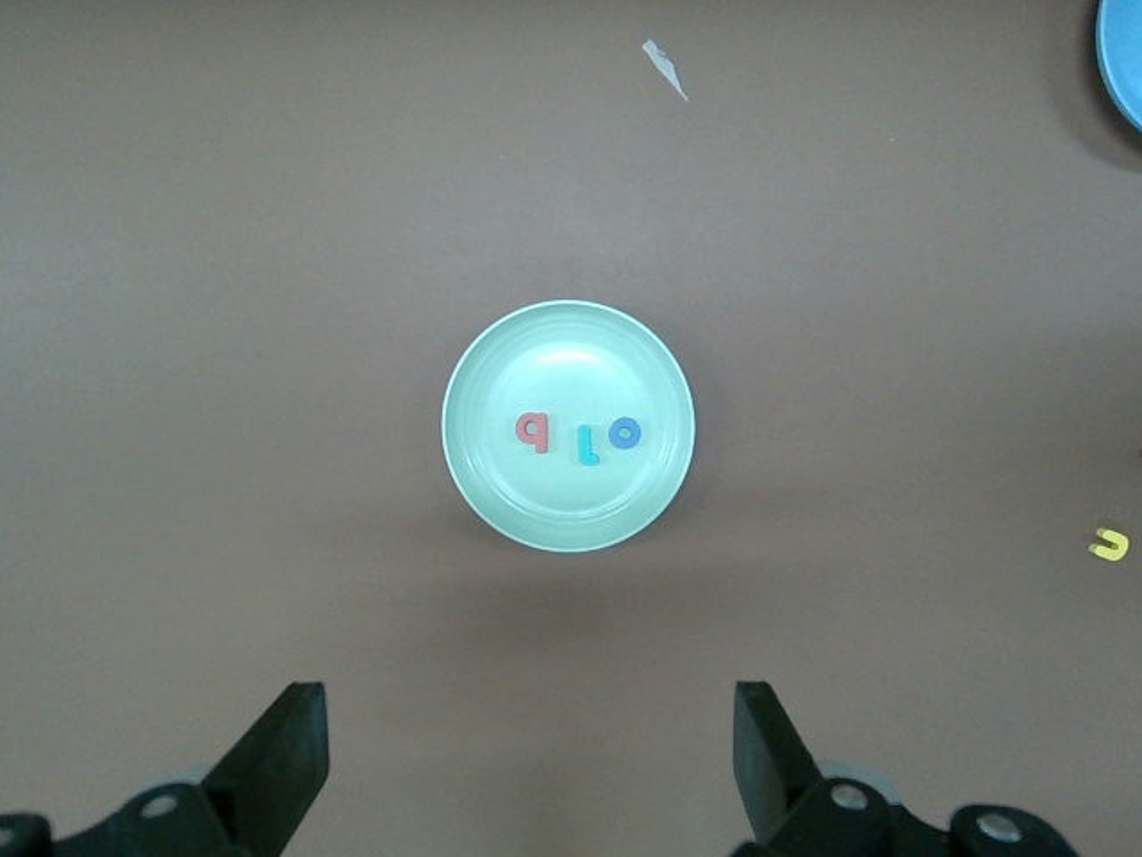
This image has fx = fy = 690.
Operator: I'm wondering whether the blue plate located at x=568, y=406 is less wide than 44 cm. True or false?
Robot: true
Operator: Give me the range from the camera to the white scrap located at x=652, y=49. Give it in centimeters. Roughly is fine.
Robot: ~53 cm
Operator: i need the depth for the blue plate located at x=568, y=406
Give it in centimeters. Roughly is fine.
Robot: ~56 cm
